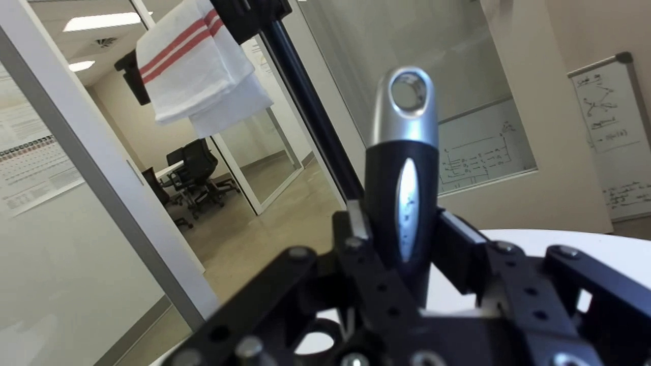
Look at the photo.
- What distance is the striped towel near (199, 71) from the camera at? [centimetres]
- 50.2 cm
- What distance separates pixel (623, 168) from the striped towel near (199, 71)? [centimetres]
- 162.2 cm
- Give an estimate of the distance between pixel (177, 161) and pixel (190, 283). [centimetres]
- 392.9 cm
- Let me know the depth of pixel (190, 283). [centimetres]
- 90.3 cm
